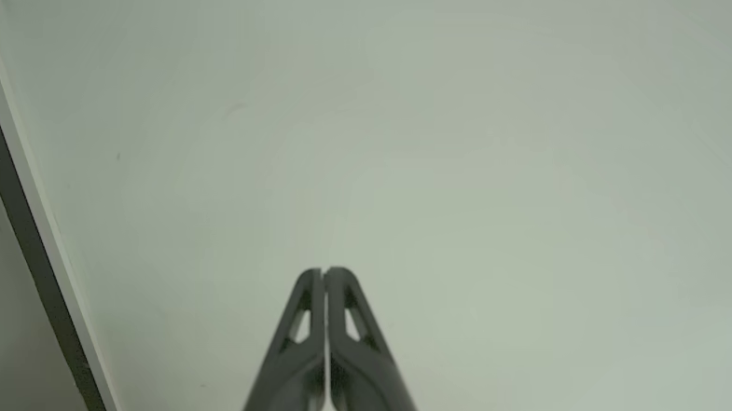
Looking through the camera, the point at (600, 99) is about 64.2 centimeters away.
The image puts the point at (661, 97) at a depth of 64.6 centimeters.
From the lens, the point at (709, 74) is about 63.3 centimeters away.
